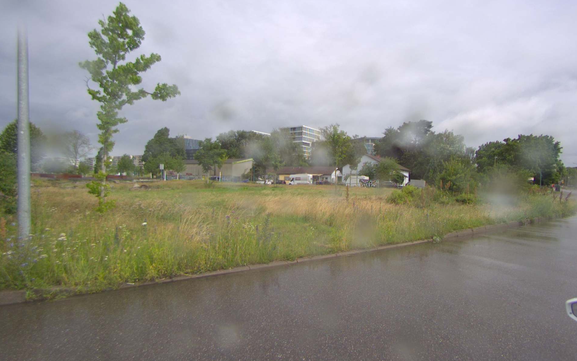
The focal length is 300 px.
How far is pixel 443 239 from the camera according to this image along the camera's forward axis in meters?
8.92

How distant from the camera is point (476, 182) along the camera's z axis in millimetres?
20281

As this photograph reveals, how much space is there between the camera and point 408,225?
8.50 metres

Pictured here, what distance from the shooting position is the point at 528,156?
164 feet

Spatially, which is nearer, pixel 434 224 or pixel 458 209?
pixel 434 224

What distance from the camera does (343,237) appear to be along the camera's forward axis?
22.8 ft

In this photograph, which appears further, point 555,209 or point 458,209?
point 555,209

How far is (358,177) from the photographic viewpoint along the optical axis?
62873 millimetres

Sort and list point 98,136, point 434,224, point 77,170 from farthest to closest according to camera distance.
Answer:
point 77,170
point 434,224
point 98,136

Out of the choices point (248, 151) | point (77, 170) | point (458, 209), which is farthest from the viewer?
point (77, 170)

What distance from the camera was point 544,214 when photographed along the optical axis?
15.0 metres

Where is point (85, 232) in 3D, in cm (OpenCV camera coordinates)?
(-398, 97, 588)

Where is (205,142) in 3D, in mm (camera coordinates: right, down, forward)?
(-9455, -4175, 34215)

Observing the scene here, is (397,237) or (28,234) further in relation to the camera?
(397,237)

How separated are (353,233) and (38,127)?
4624 centimetres

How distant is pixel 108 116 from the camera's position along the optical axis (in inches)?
291

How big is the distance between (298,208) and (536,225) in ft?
41.0

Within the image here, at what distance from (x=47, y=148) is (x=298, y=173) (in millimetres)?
47040

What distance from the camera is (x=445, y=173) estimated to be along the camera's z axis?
21.0 meters

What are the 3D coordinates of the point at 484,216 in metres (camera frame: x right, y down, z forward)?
(7.25, 1.27, 10.99)

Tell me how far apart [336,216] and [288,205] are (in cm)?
282

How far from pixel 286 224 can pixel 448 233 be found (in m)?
4.88

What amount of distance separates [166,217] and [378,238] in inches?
216
